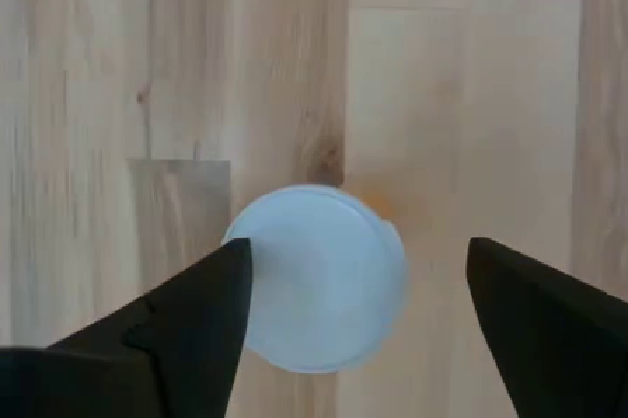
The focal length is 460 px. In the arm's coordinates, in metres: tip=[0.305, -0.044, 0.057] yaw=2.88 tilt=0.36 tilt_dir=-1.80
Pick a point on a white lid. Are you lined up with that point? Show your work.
White lid: at (328, 251)
Where the gripper would land: (360, 260)
Gap right in the picture ≈ -0.008 m
Gap up in the picture ≈ 0.002 m
Picture right, in the arm's axes = (cos(yaw), sin(yaw)) = (cos(2.88), sin(2.88)) = (-0.966, 0.259)
Picture up, in the arm's axes = (-sin(yaw), cos(yaw)) = (-0.259, -0.966)
Move = gap right × picture right + gap up × picture up = -0.008 × (-0.966, 0.259) + 0.002 × (-0.259, -0.966) = (0.007, -0.004) m
Target = tip + move = (0.305, -0.044) + (0.007, -0.004) = (0.312, -0.048) m
Distance to move = √(0.007² + (-0.004)²) = 0.008 m
Lined up (within 0.02 m)? 0.008 < 0.02, so yes
